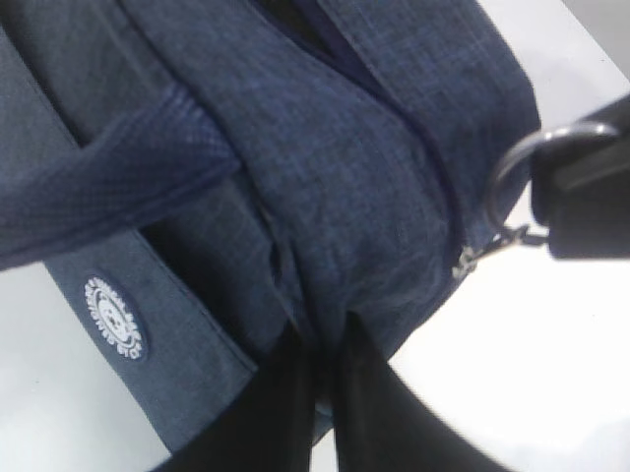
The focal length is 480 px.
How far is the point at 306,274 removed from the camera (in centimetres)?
10.0

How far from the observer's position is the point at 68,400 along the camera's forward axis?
22.2cm

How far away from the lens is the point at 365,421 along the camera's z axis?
7.3cm

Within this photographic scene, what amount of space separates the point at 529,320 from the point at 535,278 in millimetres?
35

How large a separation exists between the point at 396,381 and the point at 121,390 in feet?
0.61

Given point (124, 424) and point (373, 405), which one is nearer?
point (373, 405)

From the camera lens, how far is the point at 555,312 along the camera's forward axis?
13.96 inches

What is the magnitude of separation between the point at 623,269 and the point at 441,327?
0.19m

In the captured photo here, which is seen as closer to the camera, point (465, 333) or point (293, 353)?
point (293, 353)

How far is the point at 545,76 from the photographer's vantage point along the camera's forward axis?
1.655ft

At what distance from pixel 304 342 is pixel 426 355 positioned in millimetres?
226

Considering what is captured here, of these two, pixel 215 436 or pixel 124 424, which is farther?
pixel 124 424

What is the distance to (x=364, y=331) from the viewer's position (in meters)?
0.10

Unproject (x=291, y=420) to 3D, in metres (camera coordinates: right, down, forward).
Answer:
(-0.004, 0.031, 0.075)

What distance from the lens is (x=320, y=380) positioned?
0.339ft

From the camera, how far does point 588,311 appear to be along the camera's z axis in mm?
367

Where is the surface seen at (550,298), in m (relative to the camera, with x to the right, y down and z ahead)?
(0.173, 0.058, 0.359)
